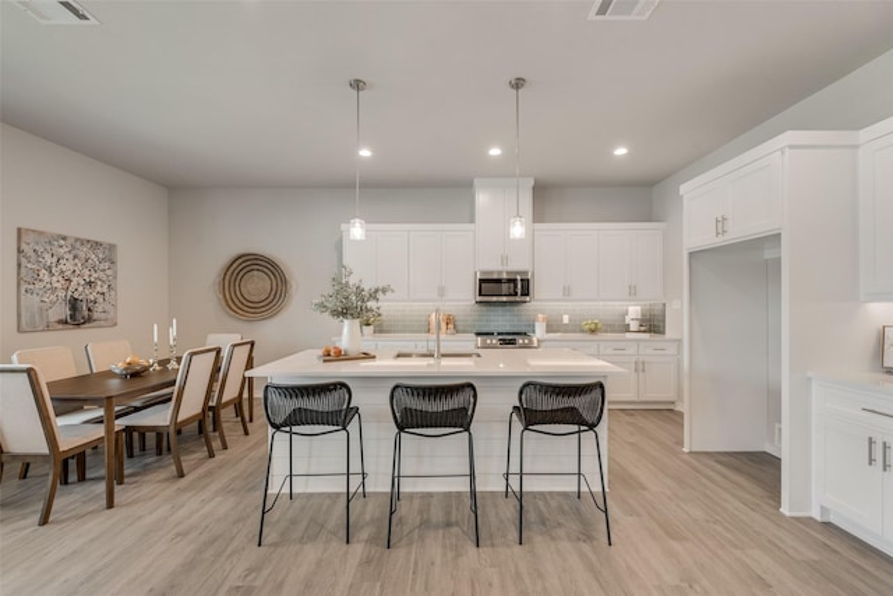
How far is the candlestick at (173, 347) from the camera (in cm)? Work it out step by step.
Endpoints: (172, 324), (172, 369)
Physical span ≈ 40.2 cm
Apparent span = 369 − 324 = 45 px
Focal length ≈ 420 px
Depth = focal length × physical span / apparent span = 420 × 40.2 / 45 = 375.2 cm
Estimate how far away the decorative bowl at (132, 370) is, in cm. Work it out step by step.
Endpoints: (110, 369), (149, 370)
Physical span ≈ 31.4 cm
Apparent span = √((149 − 110)² + (370 − 369)²) = 39 px
Depth = focal length × physical span / apparent span = 420 × 31.4 / 39 = 338.2 cm
